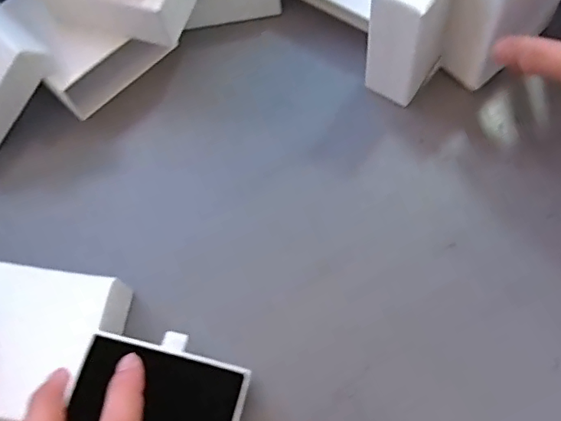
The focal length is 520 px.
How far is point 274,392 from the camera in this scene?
13.75 inches

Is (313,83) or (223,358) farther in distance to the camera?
(313,83)

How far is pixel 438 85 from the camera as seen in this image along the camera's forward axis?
15.33 inches

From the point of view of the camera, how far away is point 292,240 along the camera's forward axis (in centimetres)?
37.6

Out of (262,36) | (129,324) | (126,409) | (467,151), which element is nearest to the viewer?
(126,409)

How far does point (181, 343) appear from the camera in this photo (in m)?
0.296

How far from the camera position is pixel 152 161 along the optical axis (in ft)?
1.259

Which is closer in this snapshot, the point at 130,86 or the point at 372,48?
the point at 372,48

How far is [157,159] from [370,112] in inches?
6.21

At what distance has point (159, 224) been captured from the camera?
36.9 cm

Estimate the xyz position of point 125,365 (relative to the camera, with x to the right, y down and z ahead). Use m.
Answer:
(-0.078, 0.080, 0.269)

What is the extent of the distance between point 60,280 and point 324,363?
0.178 meters

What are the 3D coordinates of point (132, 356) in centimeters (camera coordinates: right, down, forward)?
(-7.6, 7.7, 27.3)

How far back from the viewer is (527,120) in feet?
1.227

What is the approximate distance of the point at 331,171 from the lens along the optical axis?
374 millimetres

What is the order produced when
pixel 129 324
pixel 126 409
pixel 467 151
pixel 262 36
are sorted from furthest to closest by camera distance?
pixel 262 36, pixel 467 151, pixel 129 324, pixel 126 409

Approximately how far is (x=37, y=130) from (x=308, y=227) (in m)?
0.207

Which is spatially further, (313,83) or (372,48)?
(313,83)

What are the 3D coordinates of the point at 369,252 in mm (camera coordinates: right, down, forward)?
(66, 31, 370)

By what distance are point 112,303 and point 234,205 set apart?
10.9 centimetres

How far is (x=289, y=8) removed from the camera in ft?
1.398

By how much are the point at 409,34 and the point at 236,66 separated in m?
0.143

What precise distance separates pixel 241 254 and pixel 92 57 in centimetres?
16.6
